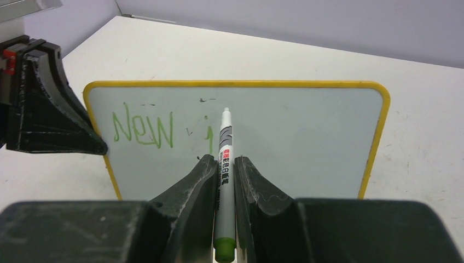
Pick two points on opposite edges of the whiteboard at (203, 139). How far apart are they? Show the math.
Physical size: about 29.5 cm
Endpoints: (104, 140), (379, 139)
Size in the image = sqrt((379 - 104)^2 + (140 - 139)^2) = 275 px
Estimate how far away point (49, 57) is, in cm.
23.4
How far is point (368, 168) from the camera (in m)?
0.242
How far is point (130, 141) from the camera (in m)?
0.273
